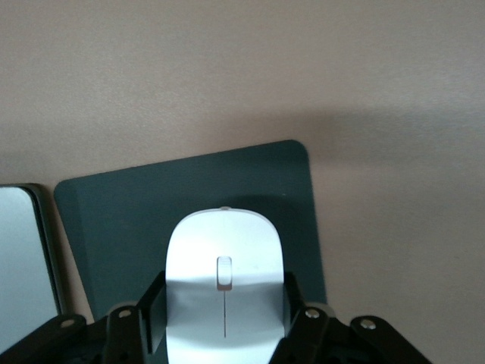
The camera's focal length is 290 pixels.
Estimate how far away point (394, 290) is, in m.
0.195
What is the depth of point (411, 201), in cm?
18.2
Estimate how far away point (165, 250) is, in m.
0.191
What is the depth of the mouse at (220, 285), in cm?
13.5
